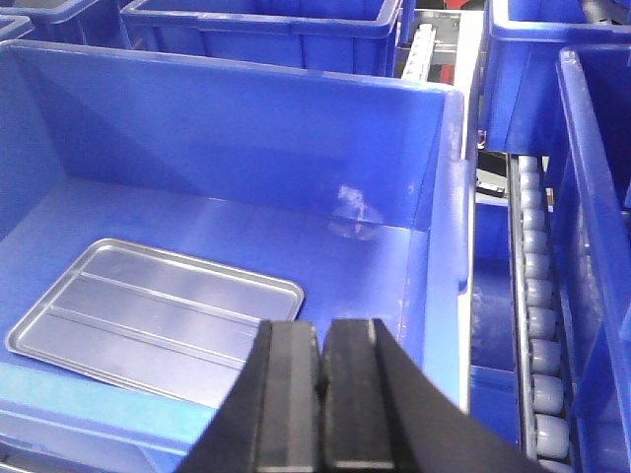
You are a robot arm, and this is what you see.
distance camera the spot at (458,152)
Roughly 37.4 centimeters from the viewpoint.

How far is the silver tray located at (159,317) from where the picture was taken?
Depth: 46.5 centimeters.

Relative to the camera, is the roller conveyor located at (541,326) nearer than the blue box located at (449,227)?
No

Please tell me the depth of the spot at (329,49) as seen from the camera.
The camera is 61.7 centimeters from the spot at (329,49).

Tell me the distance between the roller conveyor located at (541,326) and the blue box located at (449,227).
21.8 centimeters or so.

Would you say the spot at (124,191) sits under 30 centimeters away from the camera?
No

